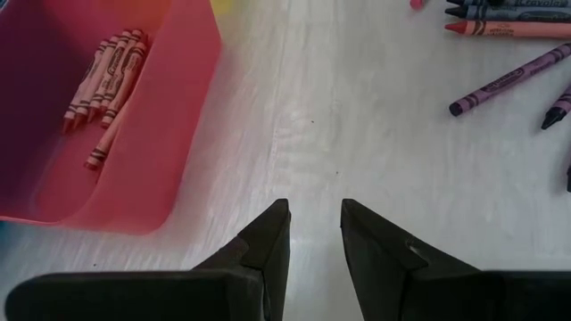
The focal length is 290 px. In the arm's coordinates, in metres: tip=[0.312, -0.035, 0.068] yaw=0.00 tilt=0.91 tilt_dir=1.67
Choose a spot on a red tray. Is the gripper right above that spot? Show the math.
Red tray: at (169, 106)
Where the gripper would land: (320, 255)
Error right in the image ≈ -0.080 m
Error up in the image ≈ 0.074 m
Image right, in the arm's axes = (cos(yaw), sin(yaw)) = (cos(0.00), sin(0.00)) = (1.000, 0.000)
Image up, in the arm's axes = (-sin(yaw), cos(yaw)) = (0.000, 1.000)
Move = error right × image right + error up × image up = -0.080 × (1.000, 0.000) + 0.074 × (0.000, 1.000) = (-0.080, 0.074) m
Target = tip + move = (0.312, -0.035) + (-0.080, 0.074) = (0.232, 0.039) m
Length of the move = √((-0.080)² + 0.074²) = 0.109 m
Lined up (within 0.02 m)? 0.109 ≥ 0.02, so no
